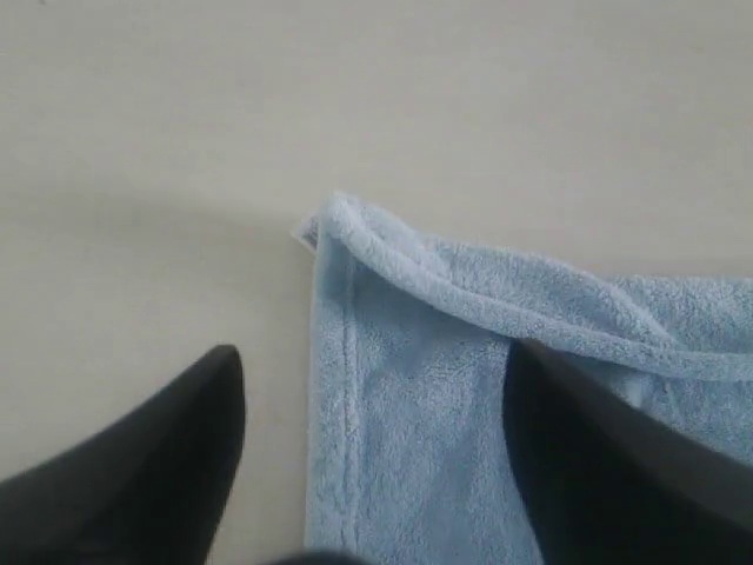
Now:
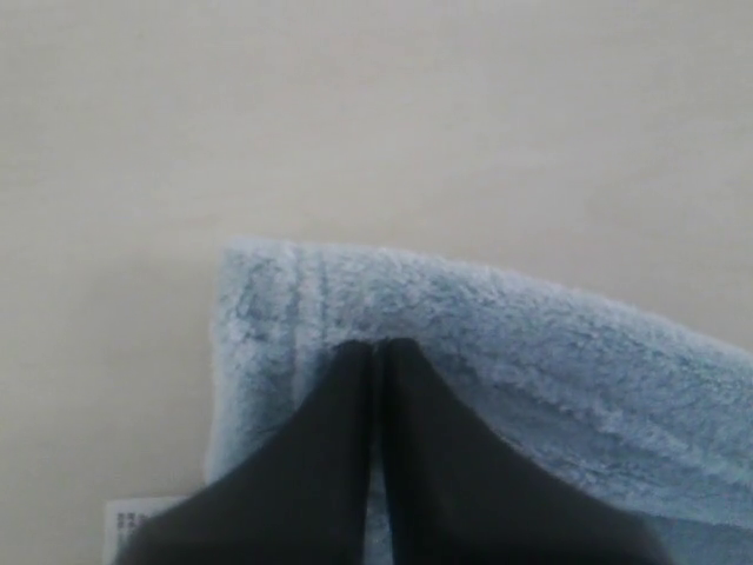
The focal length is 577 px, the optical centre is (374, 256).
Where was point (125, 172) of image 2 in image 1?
[329, 133]
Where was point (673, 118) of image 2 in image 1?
[530, 167]
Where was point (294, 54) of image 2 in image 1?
[396, 113]
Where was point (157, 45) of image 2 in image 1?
[349, 99]
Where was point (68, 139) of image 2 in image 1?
[313, 119]
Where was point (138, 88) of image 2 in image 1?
[340, 110]
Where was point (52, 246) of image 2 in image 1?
[299, 149]
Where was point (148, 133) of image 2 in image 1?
[339, 124]
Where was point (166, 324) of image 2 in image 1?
[330, 182]
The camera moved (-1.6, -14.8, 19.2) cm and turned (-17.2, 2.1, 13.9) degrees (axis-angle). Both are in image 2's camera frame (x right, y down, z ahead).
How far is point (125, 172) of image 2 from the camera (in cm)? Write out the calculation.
Match in image 1: (329, 133)
Lens distortion: small
With the camera's turn undone = (329, 133) rotated by (17.2, -2.1, -13.9) degrees = (247, -46)
Disparity in y = -46 - 172 = -218 px
Pixels from centre = -46 - 256 = -302 px
Depth = (focal length · move down - pixels from centre · move ahead) / disparity = (577 · (-14.8) - (-302) · 19.2) / (-218) = (-8539.6 - (-5798.4)) / (-218) = -2741.2 / (-218) = 12.6 cm
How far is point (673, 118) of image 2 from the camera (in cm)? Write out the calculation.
Match in image 1: (530, 167)
Lens distortion: small
With the camera's turn undone = (530, 167) rotated by (17.2, -2.1, -13.9) degrees = (472, -59)
Disparity in x = 472 - 673 = -201 px
Pixels from centre = 472 - 374 = 98 px
Depth = (focal length · move right - pixels from centre · move ahead) / disparity = (577 · (-1.6) - 98 · 19.2) / (-201) = (-923.2 - 1881.6) / (-201) = -2804.8 / (-201) = 14.0 cm
